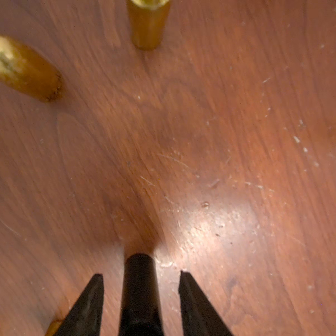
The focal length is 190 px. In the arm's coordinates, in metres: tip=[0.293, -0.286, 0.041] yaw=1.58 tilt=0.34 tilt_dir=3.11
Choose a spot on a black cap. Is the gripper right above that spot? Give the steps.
Black cap: pixel (139, 291)
Where the gripper would land: (143, 261)
Gap right in the picture ≈ -0.002 m
Gap up in the picture ≈ -0.006 m
Picture right, in the arm's axes = (cos(yaw), sin(yaw)) = (cos(1.58), sin(1.58)) = (-0.009, 1.000)
Picture up, in the arm's axes = (-sin(yaw), cos(yaw)) = (-1.000, -0.009)
Move = gap right × picture right + gap up × picture up = -0.002 × (-0.009, 1.000) + (-0.006) × (-1.000, -0.009) = (0.006, -0.002) m
Target = tip + move = (0.293, -0.286) + (0.006, -0.002) = (0.299, -0.288) m
Length of the move = √(0.006² + (-0.002)²) = 0.006 m
Lined up (within 0.02 m)? 0.006 < 0.02, so yes
